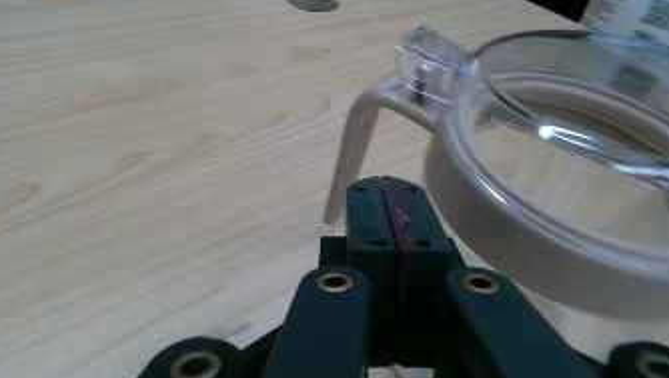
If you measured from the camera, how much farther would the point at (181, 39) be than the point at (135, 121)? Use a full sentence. Relative to the point at (135, 121), the point at (181, 39) is further back by 7.9 centimetres.
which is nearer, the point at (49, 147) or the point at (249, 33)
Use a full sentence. For the point at (49, 147) versus the point at (249, 33), closer to the camera is the point at (49, 147).
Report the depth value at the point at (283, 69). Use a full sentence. From the viewpoint of this photo, the point at (283, 69) is 30.8 centimetres away.
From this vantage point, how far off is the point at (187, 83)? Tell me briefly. The scene depth at the point at (187, 83) is 28.0 centimetres.
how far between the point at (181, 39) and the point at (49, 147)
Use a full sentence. The estimated distance from the point at (49, 147) to the point at (181, 39) is 14.0 centimetres.
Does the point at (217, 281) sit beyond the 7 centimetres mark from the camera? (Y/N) Y
